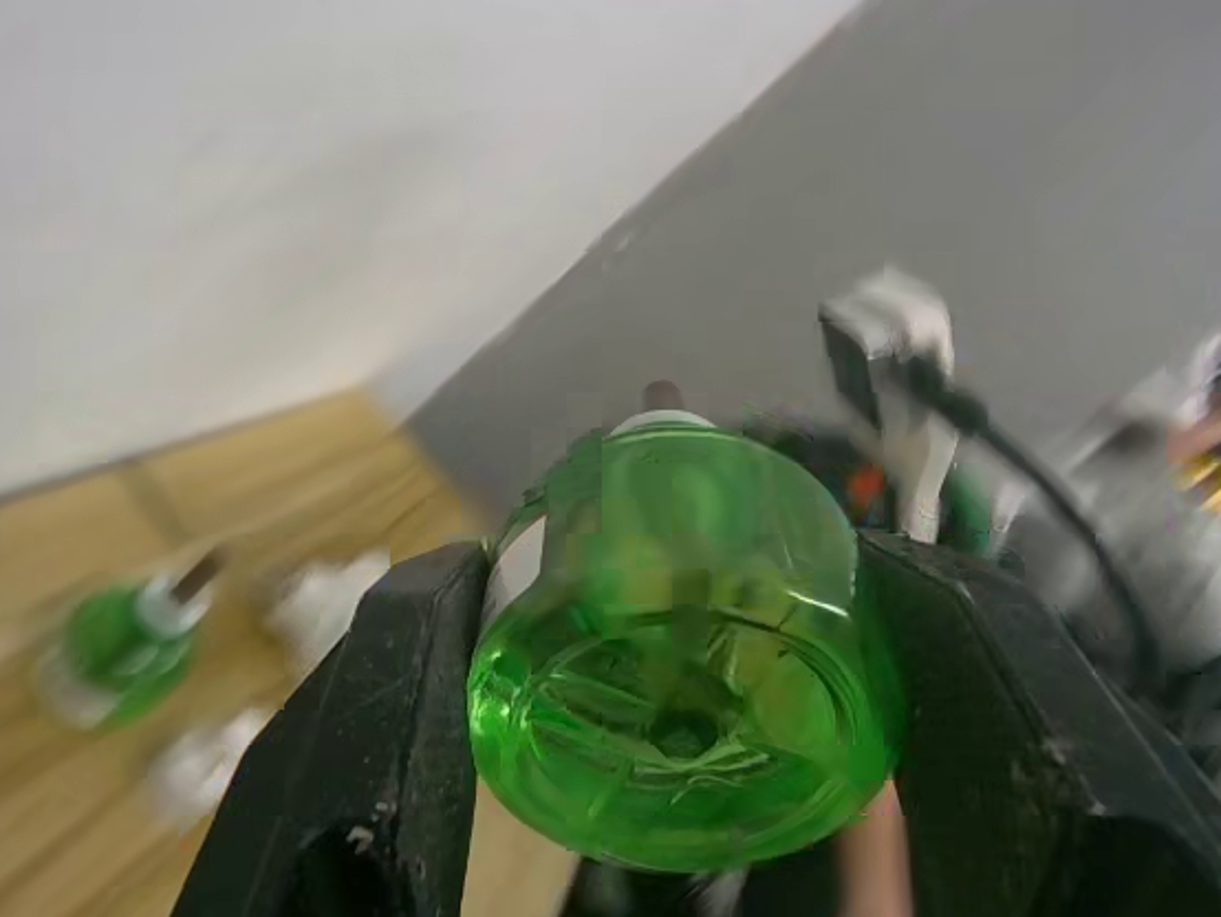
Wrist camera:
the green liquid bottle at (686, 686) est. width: 4.1cm
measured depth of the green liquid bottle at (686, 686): 8.3cm
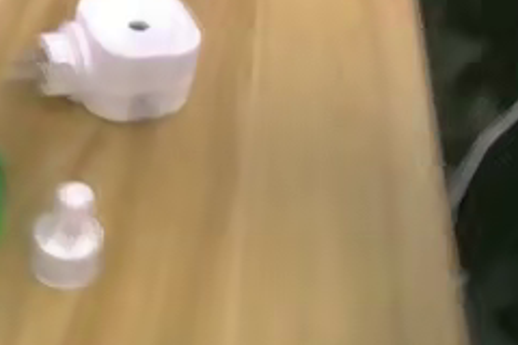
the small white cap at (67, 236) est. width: 2.6cm
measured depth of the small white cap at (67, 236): 31.5cm
